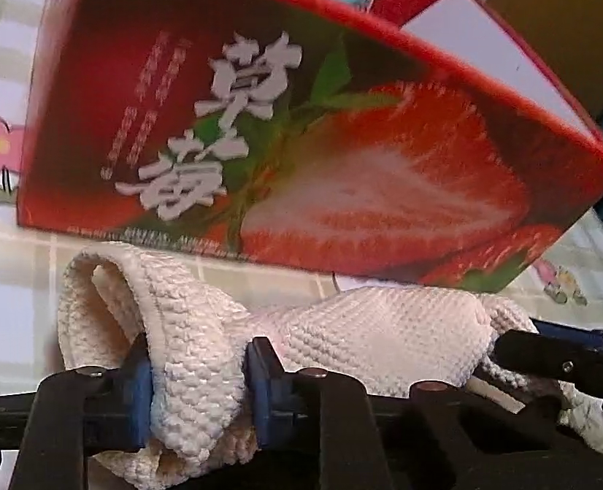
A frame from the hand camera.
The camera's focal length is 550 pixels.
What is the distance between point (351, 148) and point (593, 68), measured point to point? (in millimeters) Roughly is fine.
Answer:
806 mm
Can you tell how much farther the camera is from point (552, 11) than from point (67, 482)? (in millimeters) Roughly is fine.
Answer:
666 mm
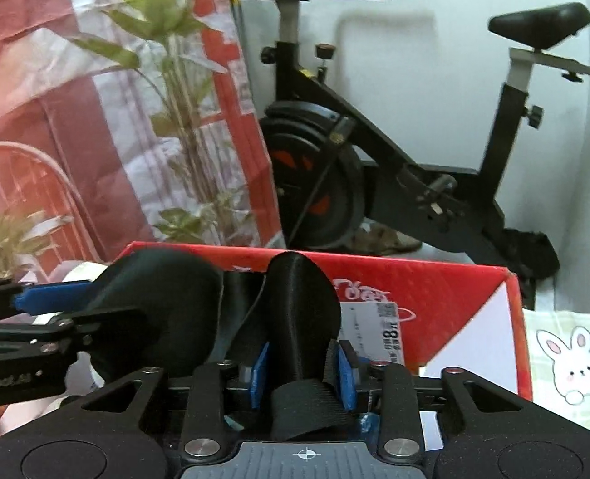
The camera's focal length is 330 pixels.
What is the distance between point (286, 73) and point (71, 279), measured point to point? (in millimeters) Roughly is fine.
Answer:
726 mm
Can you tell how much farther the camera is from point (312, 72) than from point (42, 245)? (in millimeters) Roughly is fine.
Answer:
377 mm
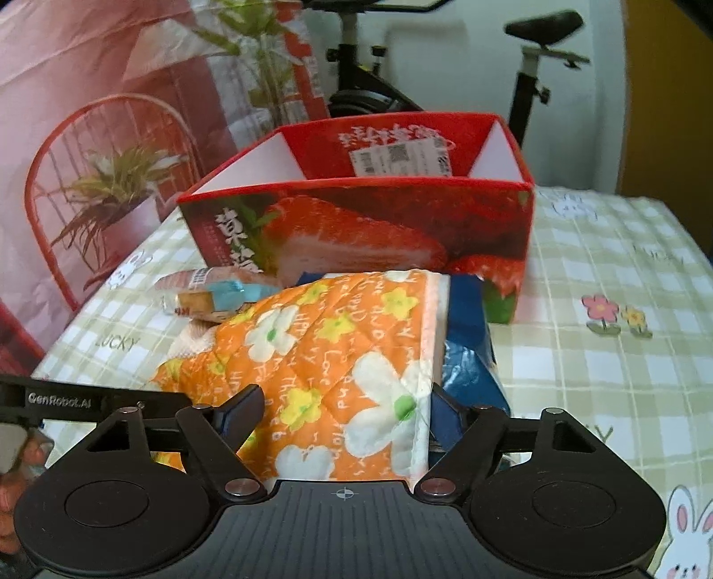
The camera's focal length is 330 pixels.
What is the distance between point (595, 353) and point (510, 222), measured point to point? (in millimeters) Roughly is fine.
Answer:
136 mm
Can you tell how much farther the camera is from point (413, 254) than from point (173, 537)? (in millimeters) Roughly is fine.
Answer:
202 mm
